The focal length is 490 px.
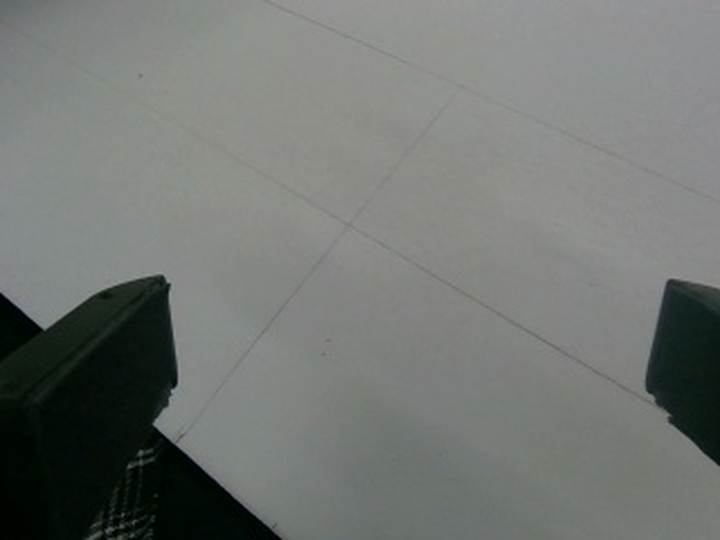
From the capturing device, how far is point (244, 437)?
18.1cm

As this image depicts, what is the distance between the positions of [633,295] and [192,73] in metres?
0.24

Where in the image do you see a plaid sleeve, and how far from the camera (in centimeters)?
(129, 507), 17.2 centimeters

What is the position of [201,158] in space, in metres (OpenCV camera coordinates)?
(-0.076, -0.053, 0.234)

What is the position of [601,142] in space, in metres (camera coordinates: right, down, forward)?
(0.109, -0.057, 0.218)

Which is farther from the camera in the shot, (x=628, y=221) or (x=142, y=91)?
(x=142, y=91)

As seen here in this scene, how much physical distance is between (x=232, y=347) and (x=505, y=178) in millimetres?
136

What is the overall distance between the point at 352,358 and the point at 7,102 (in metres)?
0.23

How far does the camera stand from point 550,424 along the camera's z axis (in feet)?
0.57

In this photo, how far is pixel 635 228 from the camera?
0.20m

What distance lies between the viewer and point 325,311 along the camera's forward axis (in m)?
0.20

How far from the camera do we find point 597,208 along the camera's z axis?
0.673ft

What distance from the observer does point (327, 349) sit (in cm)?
19.1

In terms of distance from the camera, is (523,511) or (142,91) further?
(142,91)

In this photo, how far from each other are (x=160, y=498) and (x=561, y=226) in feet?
0.61

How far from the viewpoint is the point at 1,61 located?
274 mm

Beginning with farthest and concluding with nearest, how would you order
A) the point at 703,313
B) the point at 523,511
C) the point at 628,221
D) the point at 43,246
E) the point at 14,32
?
the point at 14,32 > the point at 43,246 > the point at 628,221 > the point at 523,511 > the point at 703,313

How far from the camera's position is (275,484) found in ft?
0.57
